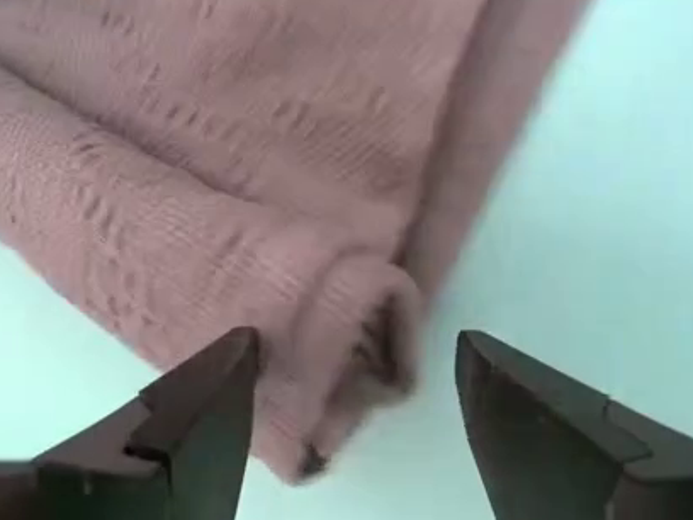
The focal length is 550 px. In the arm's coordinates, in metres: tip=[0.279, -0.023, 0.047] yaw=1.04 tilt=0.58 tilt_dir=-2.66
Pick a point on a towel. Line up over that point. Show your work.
Towel: at (182, 102)
Spot straight below the gripper: (353, 352)
Error right in the image ~ -0.077 m
Error up in the image ~ 0.064 m
Image right, in the arm's axes = (cos(yaw), sin(yaw)) = (cos(1.04), sin(1.04)) = (0.506, 0.862)
Image up, in the arm's axes = (-sin(yaw), cos(yaw)) = (-0.862, 0.506)
Move = error right * image right + error up * image up = -0.077 * (0.506, 0.862) + 0.064 * (-0.862, 0.506) = (-0.094, -0.034) m
Goal = tip + move = (0.279, -0.023) + (-0.094, -0.034) = (0.185, -0.057) m
Length of the move = sqrt((-0.094)**2 + (-0.034)**2) = 0.100 m
Lined up before moving (within 0.02 m)? 0.100 >= 0.02, so no
